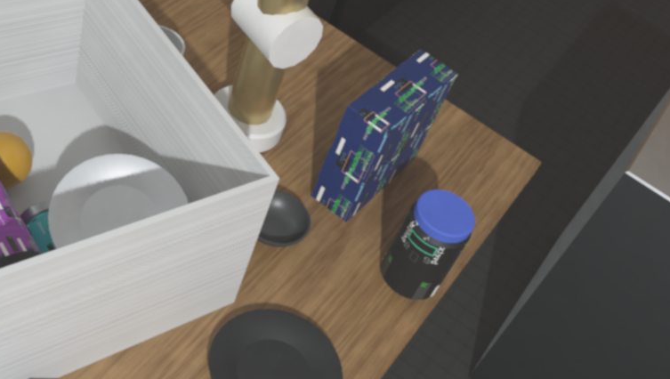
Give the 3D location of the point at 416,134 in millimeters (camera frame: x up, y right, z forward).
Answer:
(74, 110, 1240)

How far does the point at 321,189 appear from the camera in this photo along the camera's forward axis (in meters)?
1.208

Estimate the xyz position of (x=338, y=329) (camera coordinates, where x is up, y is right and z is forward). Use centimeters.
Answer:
(-16.7, 0.4, 109.4)

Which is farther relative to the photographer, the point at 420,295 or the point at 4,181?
the point at 420,295

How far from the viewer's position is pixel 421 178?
1.313m

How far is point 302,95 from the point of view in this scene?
1.357m

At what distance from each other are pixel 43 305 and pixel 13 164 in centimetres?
27.2

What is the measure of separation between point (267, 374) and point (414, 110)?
14.56 inches

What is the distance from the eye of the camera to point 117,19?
3.549ft

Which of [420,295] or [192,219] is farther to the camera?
[420,295]

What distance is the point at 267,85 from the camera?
1185 mm

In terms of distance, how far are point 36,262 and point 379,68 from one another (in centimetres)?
79.7

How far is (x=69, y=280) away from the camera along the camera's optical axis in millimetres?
825

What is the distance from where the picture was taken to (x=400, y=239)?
3.652ft

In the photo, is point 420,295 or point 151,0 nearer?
point 420,295

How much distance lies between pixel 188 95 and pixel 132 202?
135 millimetres

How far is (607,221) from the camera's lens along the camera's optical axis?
1.834 meters
